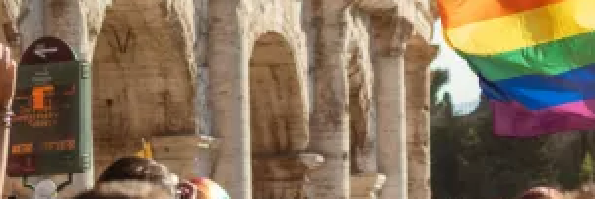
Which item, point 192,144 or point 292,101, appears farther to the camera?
point 292,101

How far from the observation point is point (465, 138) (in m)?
72.7

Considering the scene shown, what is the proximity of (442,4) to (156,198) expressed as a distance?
11.0m

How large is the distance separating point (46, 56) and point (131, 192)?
9585mm

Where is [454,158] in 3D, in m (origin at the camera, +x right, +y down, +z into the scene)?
(5.07, 1.92, 73.04)

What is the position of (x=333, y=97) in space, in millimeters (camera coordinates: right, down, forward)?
(432, -23, 26750)

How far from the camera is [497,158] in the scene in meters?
70.3

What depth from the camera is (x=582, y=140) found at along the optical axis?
7430 centimetres

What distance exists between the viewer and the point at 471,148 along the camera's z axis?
72026 mm

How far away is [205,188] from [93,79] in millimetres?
12119

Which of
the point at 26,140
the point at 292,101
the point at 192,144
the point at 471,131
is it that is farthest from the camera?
the point at 471,131

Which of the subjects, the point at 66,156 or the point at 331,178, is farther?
the point at 331,178

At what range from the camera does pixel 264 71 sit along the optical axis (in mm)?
26268

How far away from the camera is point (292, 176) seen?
26321mm

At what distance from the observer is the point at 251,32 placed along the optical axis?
24124 mm

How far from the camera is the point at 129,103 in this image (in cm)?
2268

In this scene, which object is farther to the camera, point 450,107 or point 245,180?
point 450,107

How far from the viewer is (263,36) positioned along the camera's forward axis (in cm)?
2551

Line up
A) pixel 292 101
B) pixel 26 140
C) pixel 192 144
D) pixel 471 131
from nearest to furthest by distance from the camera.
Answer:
pixel 26 140 → pixel 192 144 → pixel 292 101 → pixel 471 131

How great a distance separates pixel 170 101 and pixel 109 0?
8.21ft

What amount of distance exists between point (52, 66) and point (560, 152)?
60.7m

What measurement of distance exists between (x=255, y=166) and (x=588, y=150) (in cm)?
4827

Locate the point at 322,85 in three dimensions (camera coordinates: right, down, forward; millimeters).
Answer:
(293, -164, 26830)
